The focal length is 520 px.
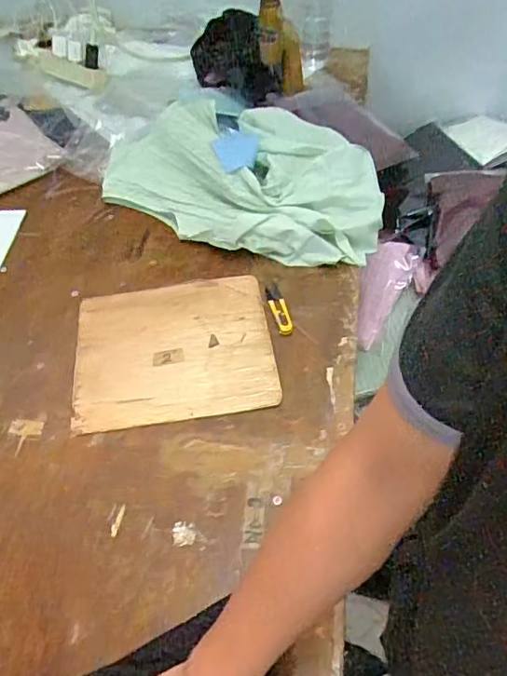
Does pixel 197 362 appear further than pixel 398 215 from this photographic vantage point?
No

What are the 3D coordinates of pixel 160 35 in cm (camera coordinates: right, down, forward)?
(-23.7, -77.3, 133.8)

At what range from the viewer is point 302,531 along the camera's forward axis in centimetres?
39.5

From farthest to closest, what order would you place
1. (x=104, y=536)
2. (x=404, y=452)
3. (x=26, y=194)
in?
(x=26, y=194) > (x=104, y=536) > (x=404, y=452)

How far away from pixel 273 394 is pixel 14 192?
65.8 centimetres

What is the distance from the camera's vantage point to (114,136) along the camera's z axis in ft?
3.410

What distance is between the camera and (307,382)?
73.5 cm

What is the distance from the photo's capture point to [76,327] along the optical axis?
2.606 feet

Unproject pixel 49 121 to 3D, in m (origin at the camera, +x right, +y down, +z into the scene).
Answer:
(-0.423, -0.450, 1.087)

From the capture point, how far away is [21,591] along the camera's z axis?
22.89 inches

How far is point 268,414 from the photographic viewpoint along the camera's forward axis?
0.705 metres

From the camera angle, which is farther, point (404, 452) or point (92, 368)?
point (92, 368)

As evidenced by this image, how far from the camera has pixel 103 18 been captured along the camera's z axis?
1277mm

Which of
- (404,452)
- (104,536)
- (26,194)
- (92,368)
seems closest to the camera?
(404,452)

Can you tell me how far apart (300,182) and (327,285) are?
0.205 metres

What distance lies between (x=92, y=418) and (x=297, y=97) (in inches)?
31.38

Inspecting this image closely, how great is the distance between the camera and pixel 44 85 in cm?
112.0

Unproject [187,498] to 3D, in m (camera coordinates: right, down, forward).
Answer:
(-0.080, 0.196, 0.637)

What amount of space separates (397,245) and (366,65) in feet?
1.612

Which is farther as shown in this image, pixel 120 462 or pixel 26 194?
pixel 26 194

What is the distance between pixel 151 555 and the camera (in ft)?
1.961

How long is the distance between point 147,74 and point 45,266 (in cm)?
49.8
